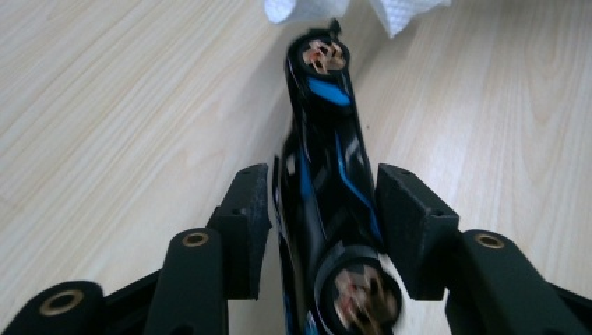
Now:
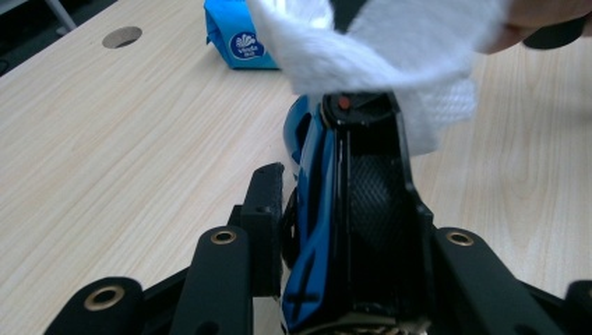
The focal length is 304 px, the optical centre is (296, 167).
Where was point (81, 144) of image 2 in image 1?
[58, 14]
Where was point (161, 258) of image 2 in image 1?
[165, 127]
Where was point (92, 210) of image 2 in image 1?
[82, 81]
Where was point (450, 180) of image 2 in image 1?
[474, 57]
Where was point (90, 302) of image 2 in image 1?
on the gripper
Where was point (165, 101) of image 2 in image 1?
out of view
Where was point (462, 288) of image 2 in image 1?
on the gripper
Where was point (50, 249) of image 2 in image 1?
[39, 118]
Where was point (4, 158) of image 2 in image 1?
out of view
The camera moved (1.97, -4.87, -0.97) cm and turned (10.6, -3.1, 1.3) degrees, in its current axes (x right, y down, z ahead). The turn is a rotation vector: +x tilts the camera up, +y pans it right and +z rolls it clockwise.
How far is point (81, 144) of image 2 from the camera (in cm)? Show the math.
Match in image 1: (58, 14)
Lens distortion: small
With the camera's turn undone = (58, 14) rotated by (-10.6, 3.1, -1.3) degrees = (96, 88)
Shift in y = 88 - 144 = -56 px
Pixels from centre = 88 - 167 = -79 px
Depth = (focal length · move down - pixels from centre · move ahead) / shift = (304 · (-4.87) - (-79) · (-0.97)) / (-56) = (-1480.48 - 76.63) / (-56) = -1557.11 / (-56) = 27.8 cm
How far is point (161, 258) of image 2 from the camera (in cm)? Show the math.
Match in image 1: (165, 127)
Lens distortion: small
With the camera's turn undone = (165, 127) rotated by (-10.6, 3.1, -1.3) degrees = (185, 186)
Shift in y = 186 - 258 = -72 px
Pixels from centre = 186 - 167 = 19 px
Depth = (focal length · move down - pixels from centre · move ahead) / shift = (304 · (-4.87) - 19 · (-0.97)) / (-72) = (-1480.48 - (-18.43)) / (-72) = -1462.05 / (-72) = 20.3 cm
